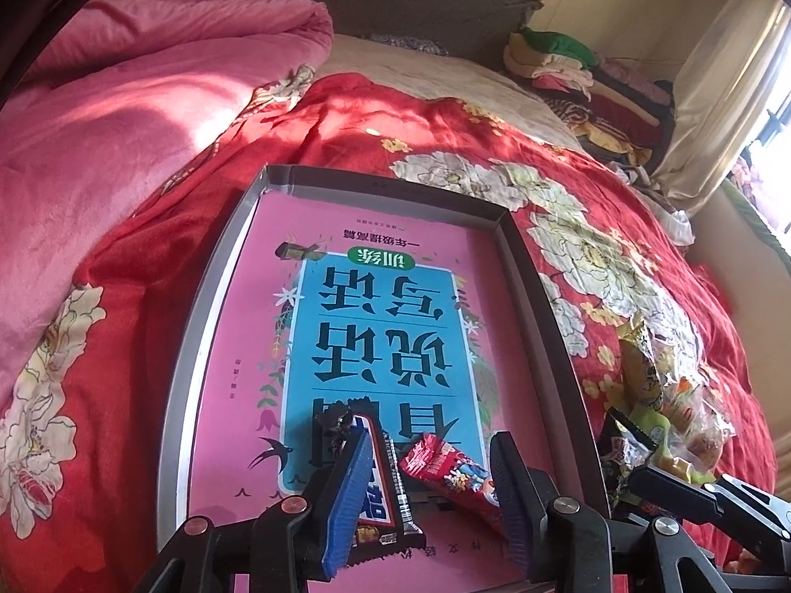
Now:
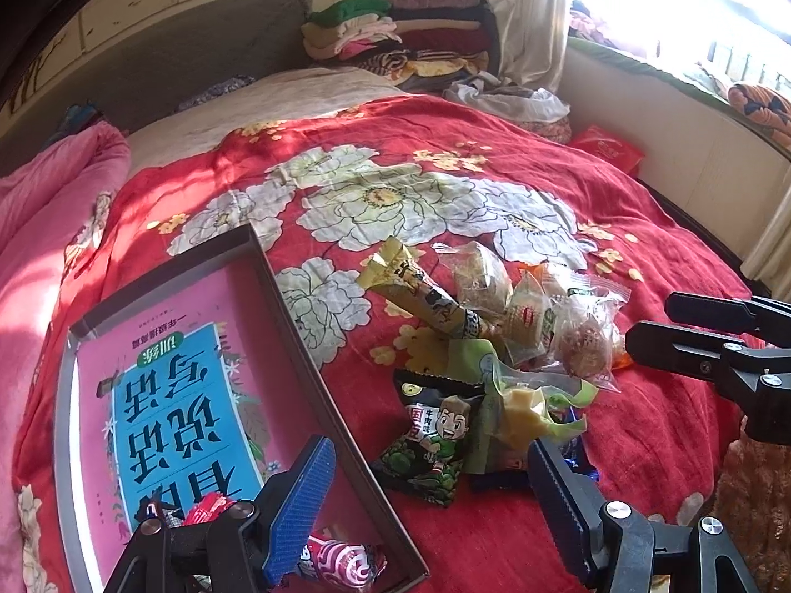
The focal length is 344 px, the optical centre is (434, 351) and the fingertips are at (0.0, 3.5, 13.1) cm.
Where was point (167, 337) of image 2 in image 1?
[393, 253]
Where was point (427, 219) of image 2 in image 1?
[626, 298]
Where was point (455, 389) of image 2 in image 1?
[642, 440]
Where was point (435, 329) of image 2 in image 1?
[629, 390]
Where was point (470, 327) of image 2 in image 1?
[657, 402]
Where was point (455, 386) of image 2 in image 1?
[643, 438]
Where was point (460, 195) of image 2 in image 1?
[648, 293]
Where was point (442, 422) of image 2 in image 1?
[634, 458]
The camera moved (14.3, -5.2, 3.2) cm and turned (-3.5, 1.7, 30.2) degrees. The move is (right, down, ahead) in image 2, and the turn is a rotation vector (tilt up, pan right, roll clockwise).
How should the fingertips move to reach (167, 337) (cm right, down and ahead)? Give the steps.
Match in image 1: (393, 253)
Lens distortion: too large to triangulate
Depth by eye ≈ 21.9 cm
Right of the camera ≈ -21.9 cm
Down from the camera ≈ -1.1 cm
Offset = (right, down, depth) - fingertips = (-21.9, -1.1, 21.9) - (0.0, 3.5, 13.1) = (-21.9, -4.6, 8.8) cm
Would the fingertips close on that exact spot? no
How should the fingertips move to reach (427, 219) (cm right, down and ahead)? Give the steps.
Match in image 1: (626, 298)
Lens distortion: too large to triangulate
Depth by eye ≈ 29.5 cm
Right of the camera ≈ -0.6 cm
Down from the camera ≈ -12.0 cm
Offset = (right, down, depth) - fingertips = (-0.6, -12.0, 29.5) - (0.0, 3.5, 13.1) = (-0.6, -15.5, 16.4) cm
Would the fingertips close on that exact spot? no
